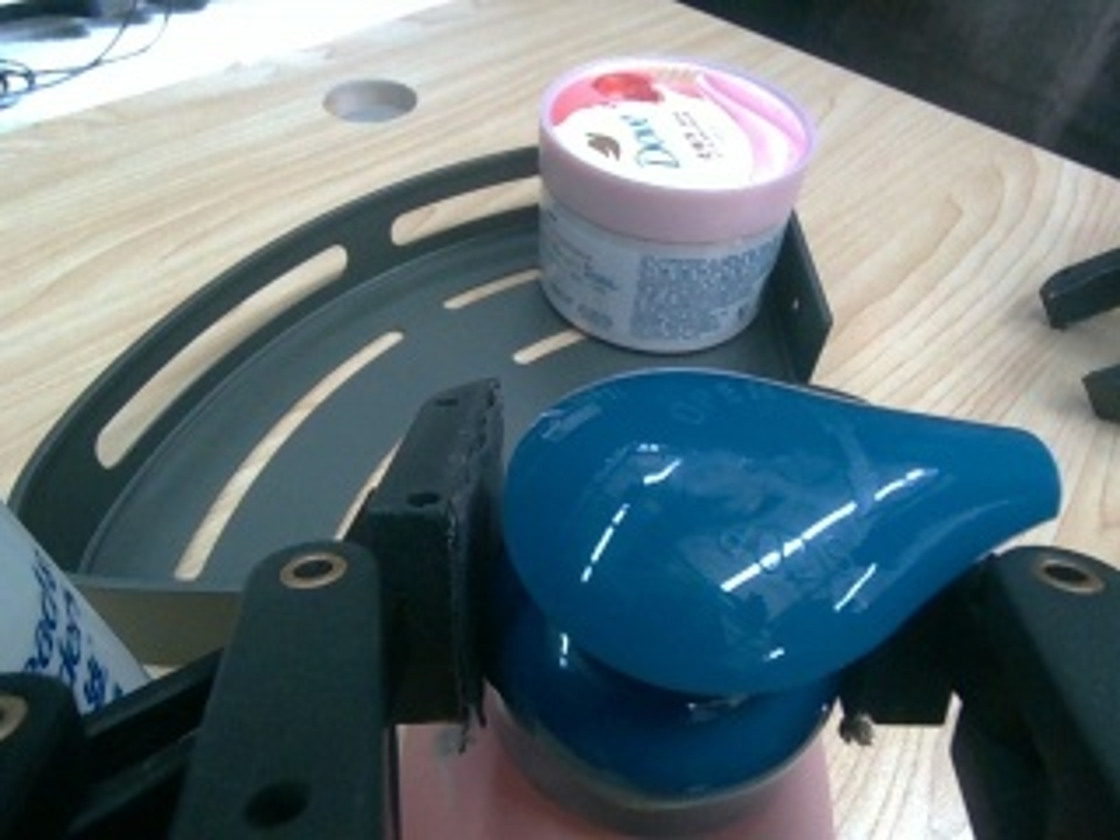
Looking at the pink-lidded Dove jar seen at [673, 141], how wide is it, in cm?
The pink-lidded Dove jar seen at [673, 141]: about 8.5 centimetres.
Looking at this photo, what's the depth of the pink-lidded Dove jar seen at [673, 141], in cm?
I'd say 25.4 centimetres.
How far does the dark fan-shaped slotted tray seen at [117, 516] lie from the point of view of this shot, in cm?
Close to 22.1 centimetres.
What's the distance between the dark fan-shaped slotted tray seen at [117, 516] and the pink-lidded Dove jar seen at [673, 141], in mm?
209 millimetres
